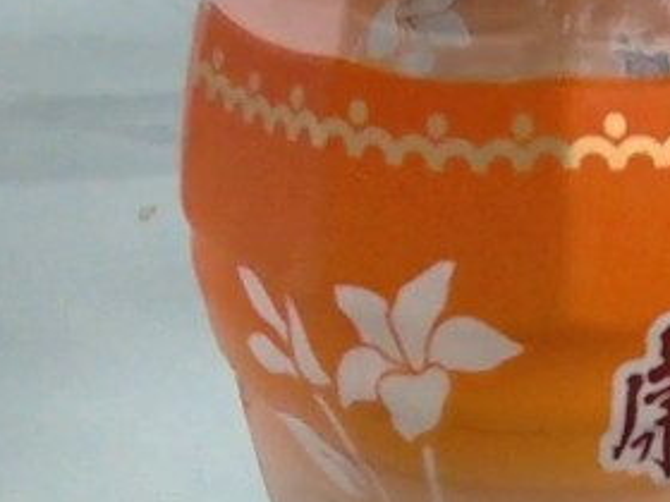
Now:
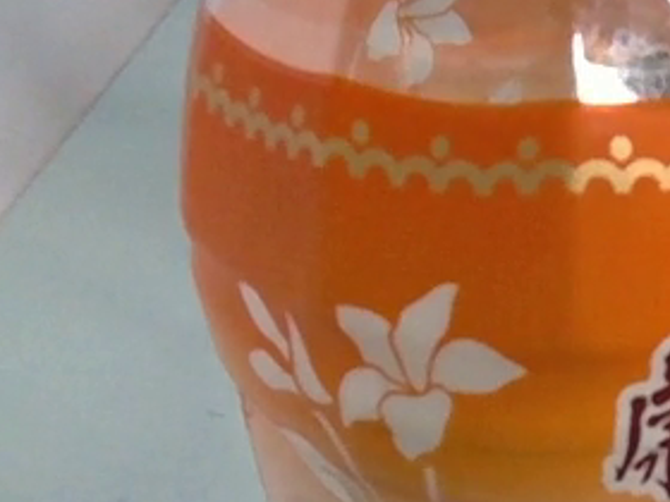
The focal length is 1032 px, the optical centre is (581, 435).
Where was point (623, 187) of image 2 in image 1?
moved
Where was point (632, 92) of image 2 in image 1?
moved
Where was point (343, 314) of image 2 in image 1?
moved
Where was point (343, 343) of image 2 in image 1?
moved
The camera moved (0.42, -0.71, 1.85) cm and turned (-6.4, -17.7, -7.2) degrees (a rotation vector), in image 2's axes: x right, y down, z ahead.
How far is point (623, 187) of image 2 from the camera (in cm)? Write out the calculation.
Same point in image 1: it moved, so can't triangulate
Depth ≈ 6.2 cm
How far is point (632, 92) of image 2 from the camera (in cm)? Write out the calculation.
Same point in image 1: it moved, so can't triangulate
Depth ≈ 6.1 cm
